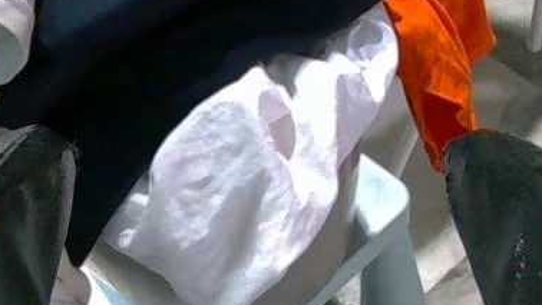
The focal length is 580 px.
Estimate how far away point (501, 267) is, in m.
0.08
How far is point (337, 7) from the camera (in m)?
0.27
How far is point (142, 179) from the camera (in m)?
0.24
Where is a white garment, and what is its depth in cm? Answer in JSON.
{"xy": [235, 195], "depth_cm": 22.5}
